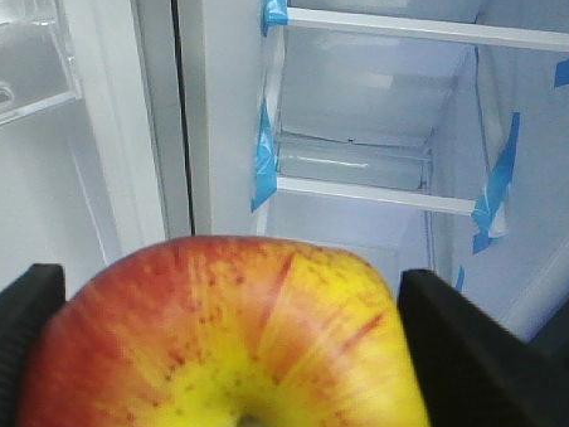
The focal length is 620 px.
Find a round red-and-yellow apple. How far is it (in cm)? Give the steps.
Position in the image: (213, 358)
Edges: (29, 357), (409, 357)
Span in pixels = 409 - 29 = 380 px
Physical span ~ 5.8 cm
Distance from the camera = focal length * physical span / span in pixels = 620 * 5.8 / 380 = 9.5 cm
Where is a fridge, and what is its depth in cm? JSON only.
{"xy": [67, 87], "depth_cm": 24.6}
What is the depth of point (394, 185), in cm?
114.9
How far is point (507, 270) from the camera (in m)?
0.72
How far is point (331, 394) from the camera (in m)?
0.09
